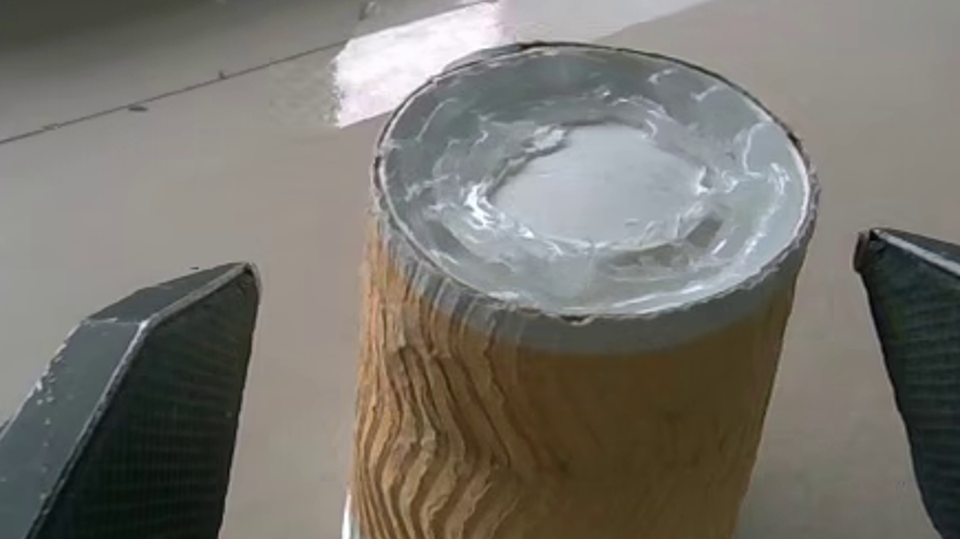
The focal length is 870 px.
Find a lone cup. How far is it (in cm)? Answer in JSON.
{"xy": [570, 434], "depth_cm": 9.9}
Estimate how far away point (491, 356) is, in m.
0.096
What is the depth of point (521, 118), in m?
0.108
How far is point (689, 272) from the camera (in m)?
0.095
